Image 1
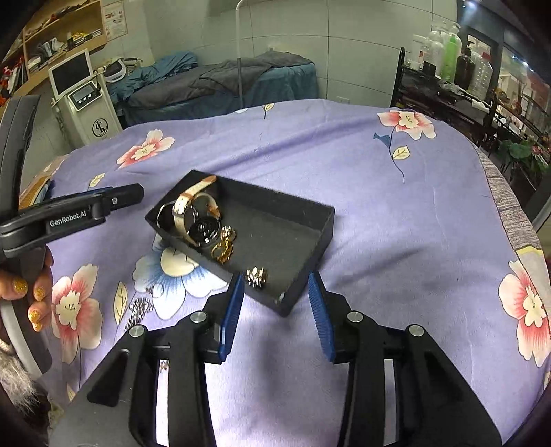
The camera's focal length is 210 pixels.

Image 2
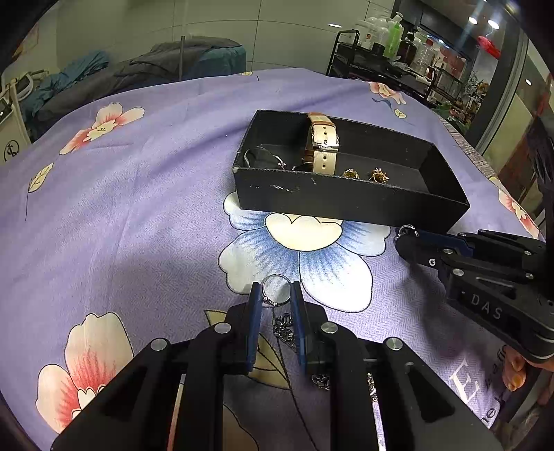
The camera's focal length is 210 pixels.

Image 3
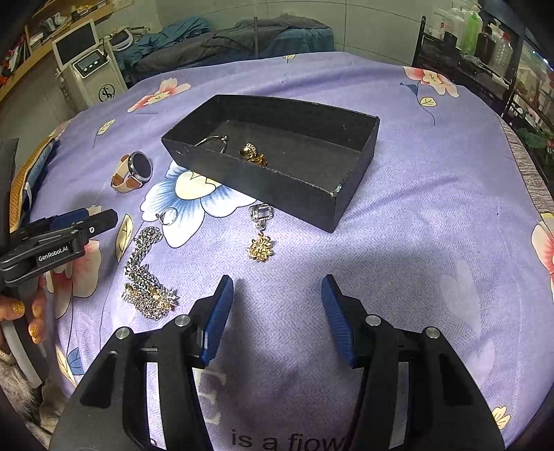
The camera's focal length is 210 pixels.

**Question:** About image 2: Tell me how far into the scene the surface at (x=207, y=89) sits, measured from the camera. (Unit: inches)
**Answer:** 11.3

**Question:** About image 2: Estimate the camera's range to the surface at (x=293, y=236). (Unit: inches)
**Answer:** 6.0

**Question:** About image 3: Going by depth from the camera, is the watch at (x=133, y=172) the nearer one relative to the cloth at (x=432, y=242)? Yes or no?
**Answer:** no

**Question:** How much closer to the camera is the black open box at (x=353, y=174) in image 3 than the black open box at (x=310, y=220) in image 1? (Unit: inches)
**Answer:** 3.2

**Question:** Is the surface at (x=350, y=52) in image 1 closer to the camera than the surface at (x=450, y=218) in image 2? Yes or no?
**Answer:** no

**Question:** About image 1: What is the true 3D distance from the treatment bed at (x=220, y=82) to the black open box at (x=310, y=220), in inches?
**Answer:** 32.7

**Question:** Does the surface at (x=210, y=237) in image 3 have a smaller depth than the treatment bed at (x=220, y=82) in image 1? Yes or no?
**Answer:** yes

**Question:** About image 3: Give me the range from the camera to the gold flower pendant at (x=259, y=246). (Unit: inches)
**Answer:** 5.8

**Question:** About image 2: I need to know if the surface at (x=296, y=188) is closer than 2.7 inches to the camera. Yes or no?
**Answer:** no

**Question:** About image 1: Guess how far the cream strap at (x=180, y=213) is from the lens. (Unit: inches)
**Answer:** 7.8

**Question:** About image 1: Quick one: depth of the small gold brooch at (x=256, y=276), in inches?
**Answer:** 7.4

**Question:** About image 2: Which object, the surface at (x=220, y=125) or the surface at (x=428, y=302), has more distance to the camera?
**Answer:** surface at (x=220, y=125)

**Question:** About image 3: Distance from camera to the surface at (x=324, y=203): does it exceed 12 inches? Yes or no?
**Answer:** no

